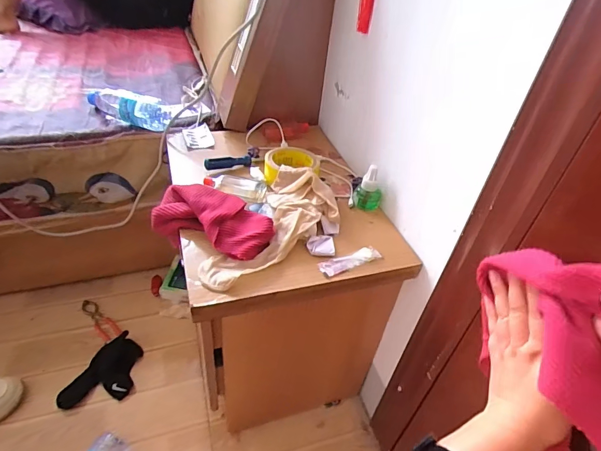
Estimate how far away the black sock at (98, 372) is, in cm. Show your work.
Endpoints: (128, 331), (57, 407)
True size ≈ 23.2 cm
Apparent size = √((128 - 57)² + (407 - 331)²) = 104 px
Focal length ≈ 390 px
Depth = focal length · true size / apparent size = 390 · 23.2 / 104 = 87.0 cm
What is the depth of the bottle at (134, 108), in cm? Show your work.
Endpoints: (86, 97), (171, 119)
True size ≈ 18.2 cm
Apparent size = √((171 - 86)² + (119 - 97)²) = 88 px
Depth = focal length · true size / apparent size = 390 · 18.2 / 88 = 80.7 cm
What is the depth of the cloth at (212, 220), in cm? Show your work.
Endpoints: (152, 210), (274, 234)
True size ≈ 18.9 cm
Apparent size = √((274 - 152)² + (234 - 210)²) = 124 px
Depth = focal length · true size / apparent size = 390 · 18.9 / 124 = 59.4 cm
